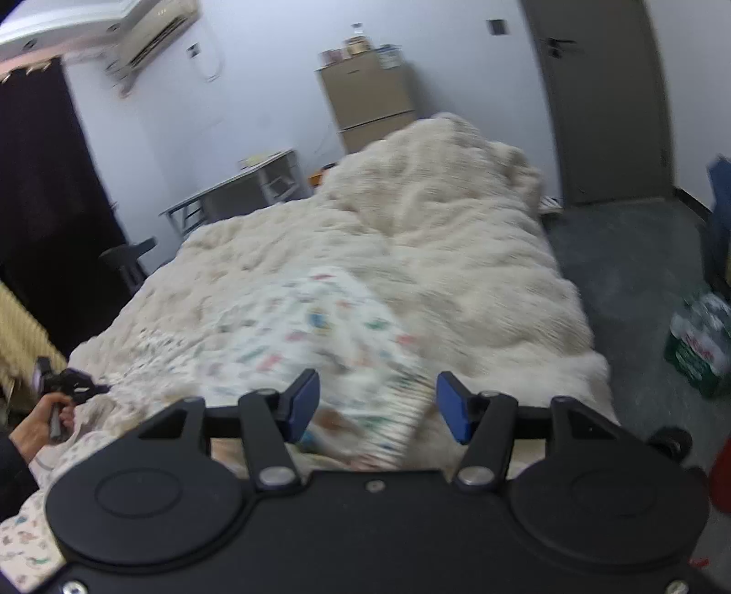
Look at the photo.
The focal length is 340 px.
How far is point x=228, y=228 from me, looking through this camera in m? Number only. 1.28
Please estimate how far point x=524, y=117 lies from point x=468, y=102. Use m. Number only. 0.30
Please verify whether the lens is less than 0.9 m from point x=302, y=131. No.
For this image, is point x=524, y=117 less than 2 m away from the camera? Yes.
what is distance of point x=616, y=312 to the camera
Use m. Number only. 0.96
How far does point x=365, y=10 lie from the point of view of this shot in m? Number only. 1.33
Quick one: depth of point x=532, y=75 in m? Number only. 1.34
